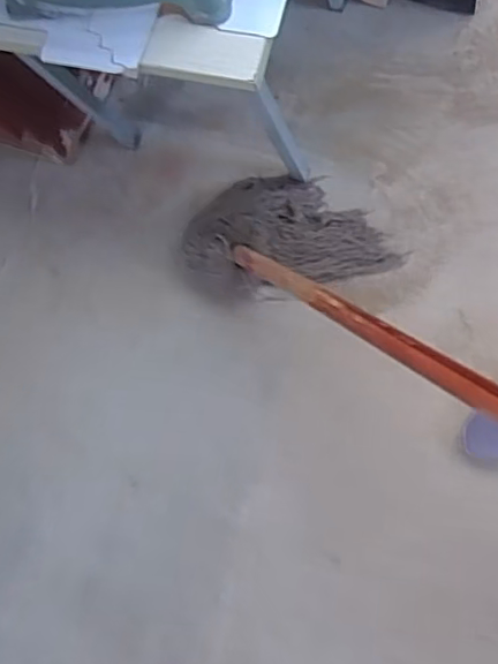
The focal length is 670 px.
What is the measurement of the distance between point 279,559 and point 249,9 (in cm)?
80.1

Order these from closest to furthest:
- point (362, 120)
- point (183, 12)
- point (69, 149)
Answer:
point (183, 12), point (362, 120), point (69, 149)

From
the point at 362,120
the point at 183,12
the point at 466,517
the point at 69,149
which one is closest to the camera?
the point at 183,12

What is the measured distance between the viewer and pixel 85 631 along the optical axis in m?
1.183

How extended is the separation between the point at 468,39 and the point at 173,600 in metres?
1.050

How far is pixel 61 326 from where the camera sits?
1.227 metres

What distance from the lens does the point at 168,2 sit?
2.525 feet

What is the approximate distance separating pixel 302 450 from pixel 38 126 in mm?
686

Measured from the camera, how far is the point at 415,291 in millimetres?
1109

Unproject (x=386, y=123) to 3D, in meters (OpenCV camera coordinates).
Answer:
(0.249, -0.378, 1.163)

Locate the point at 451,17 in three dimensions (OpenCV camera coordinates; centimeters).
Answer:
(37.7, -58.9, 114.2)

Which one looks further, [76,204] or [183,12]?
[76,204]

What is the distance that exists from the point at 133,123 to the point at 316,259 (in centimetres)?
45.4

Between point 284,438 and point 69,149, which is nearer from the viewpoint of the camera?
point 284,438

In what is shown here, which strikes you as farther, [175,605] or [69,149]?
[69,149]

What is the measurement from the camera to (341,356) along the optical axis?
1108mm

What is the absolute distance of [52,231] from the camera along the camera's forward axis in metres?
1.261

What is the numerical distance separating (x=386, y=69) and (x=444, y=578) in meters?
0.849

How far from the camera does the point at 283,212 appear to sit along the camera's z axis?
1136mm

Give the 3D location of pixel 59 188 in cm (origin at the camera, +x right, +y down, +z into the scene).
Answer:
(-34.5, -27.2, 128.1)

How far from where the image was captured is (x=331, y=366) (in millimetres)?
1107

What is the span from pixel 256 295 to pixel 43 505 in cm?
46.1

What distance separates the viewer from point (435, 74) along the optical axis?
114.7 centimetres
